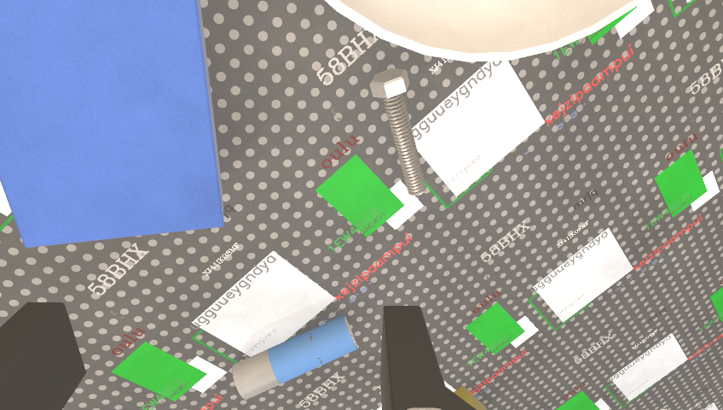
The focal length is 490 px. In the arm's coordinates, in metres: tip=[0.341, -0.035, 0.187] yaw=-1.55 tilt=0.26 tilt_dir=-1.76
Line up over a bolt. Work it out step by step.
Bolt: at (400, 125)
Going straight down, the gripper lands at: (219, 148)
Error right in the picture ≈ 0.082 m
Error up in the picture ≈ 0.008 m
Picture right, in the arm's axes = (cos(yaw), sin(yaw)) = (cos(-1.55), sin(-1.55)) = (0.021, -1.000)
Picture up, in the arm's axes = (-sin(yaw), cos(yaw)) = (1.000, 0.021)
Move = error right * picture right + error up * picture up = 0.082 * (0.021, -1.000) + 0.008 * (1.000, 0.021) = (0.010, -0.082) m
Target = tip + move = (0.341, -0.035) + (0.010, -0.082) = (0.351, -0.117) m
Length of the move = sqrt(0.010^2 + (-0.082)^2) = 0.083 m
Lined up before moving (within 0.02 m)? 0.083 >= 0.02, so no
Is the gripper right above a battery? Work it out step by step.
Battery: at (293, 357)
Going straight down, the gripper lands at: (219, 148)
Error right in the picture ≈ 0.024 m
Error up in the picture ≈ -0.122 m
Picture right, in the arm's axes = (cos(yaw), sin(yaw)) = (cos(-1.55), sin(-1.55)) = (0.021, -1.000)
Picture up, in the arm's axes = (-sin(yaw), cos(yaw)) = (1.000, 0.021)
Move = error right * picture right + error up * picture up = 0.024 * (0.021, -1.000) + (-0.122) * (1.000, 0.021) = (-0.121, -0.027) m
Target = tip + move = (0.341, -0.035) + (-0.121, -0.027) = (0.220, -0.062) m
Length of the move = sqrt((-0.121)^2 + (-0.027)^2) = 0.124 m
Lined up (within 0.02 m)? 0.124 >= 0.02, so no
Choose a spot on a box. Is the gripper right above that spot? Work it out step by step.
Box: at (107, 120)
Going straight down, the gripper lands at: (219, 148)
Error right in the picture ≈ -0.034 m
Error up in the picture ≈ 0.030 m
Picture right, in the arm's axes = (cos(yaw), sin(yaw)) = (cos(-1.55), sin(-1.55)) = (0.021, -1.000)
Picture up, in the arm's axes = (-sin(yaw), cos(yaw)) = (1.000, 0.021)
Move = error right * picture right + error up * picture up = -0.034 * (0.021, -1.000) + 0.030 * (1.000, 0.021) = (0.029, 0.035) m
Target = tip + move = (0.341, -0.035) + (0.029, 0.035) = (0.370, 0.000) m
Length of the move = sqrt(0.029^2 + 0.035^2) = 0.045 m
Lined up (within 0.02 m)? 0.045 >= 0.02, so no
